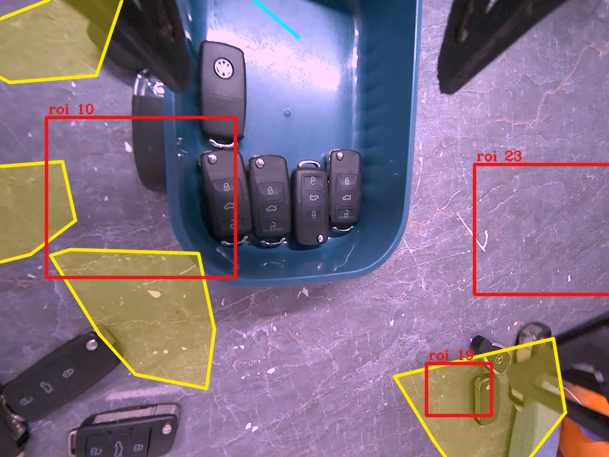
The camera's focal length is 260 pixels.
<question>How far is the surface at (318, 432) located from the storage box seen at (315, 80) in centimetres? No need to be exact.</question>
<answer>32 cm</answer>
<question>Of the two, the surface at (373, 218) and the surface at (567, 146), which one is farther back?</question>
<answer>the surface at (567, 146)</answer>
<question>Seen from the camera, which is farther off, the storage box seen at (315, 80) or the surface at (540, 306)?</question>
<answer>the surface at (540, 306)</answer>
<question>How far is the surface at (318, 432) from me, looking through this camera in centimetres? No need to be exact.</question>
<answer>26 cm</answer>
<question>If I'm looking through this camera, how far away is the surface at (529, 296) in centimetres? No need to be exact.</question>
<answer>36 cm</answer>
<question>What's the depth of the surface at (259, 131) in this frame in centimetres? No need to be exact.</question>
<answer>22 cm</answer>
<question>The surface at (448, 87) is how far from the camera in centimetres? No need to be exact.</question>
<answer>9 cm</answer>
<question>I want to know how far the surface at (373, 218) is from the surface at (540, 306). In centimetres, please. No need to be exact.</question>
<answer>35 cm</answer>
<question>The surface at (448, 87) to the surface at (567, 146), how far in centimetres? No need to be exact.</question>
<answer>43 cm</answer>
